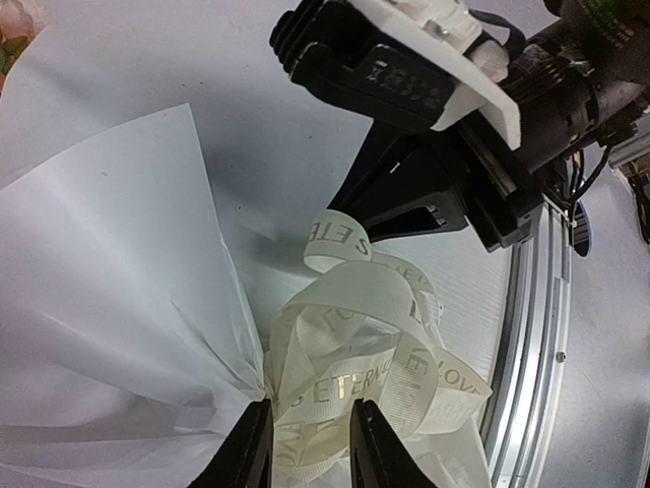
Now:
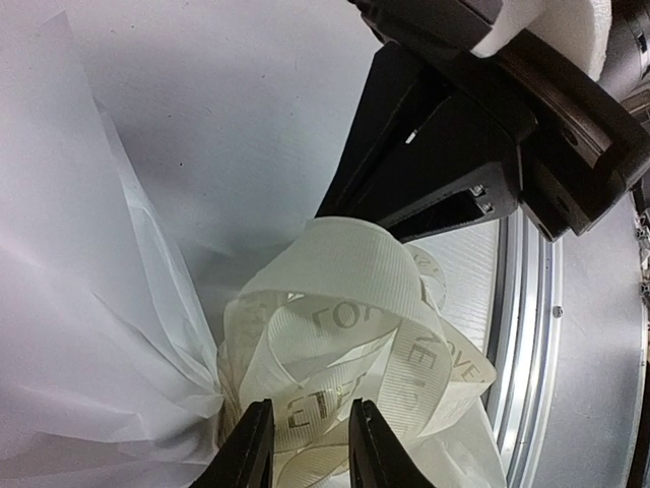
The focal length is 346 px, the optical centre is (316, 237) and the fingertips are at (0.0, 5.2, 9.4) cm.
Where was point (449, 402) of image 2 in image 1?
[442, 404]
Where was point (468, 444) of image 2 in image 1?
[461, 459]
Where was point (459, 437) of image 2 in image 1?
[453, 453]
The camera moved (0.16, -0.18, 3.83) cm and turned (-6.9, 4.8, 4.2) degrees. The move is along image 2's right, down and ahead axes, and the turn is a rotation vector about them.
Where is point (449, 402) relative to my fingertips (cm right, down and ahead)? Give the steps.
In image 1: (442, 404)
Lens distortion: too large to triangulate
Depth ≈ 11.1 cm
Right of the camera ≈ 4.9 cm
Down from the camera ≈ 6.0 cm
From the fingertips = (right, down, depth) − fingertips = (4.9, 6.0, 11.1) − (0.0, 5.2, 9.4) = (4.9, 0.8, 1.7) cm
Would the fingertips close on that exact spot? maybe
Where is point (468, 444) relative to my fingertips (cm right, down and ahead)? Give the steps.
In image 1: (461, 459)
Lens distortion: too large to triangulate
Depth ≈ 13.7 cm
Right of the camera ≈ 7.4 cm
Down from the camera ≈ 10.1 cm
From the fingertips = (right, down, depth) − fingertips = (7.4, 10.1, 13.7) − (0.0, 5.2, 9.4) = (7.4, 4.9, 4.3) cm
Would the fingertips close on that exact spot? no
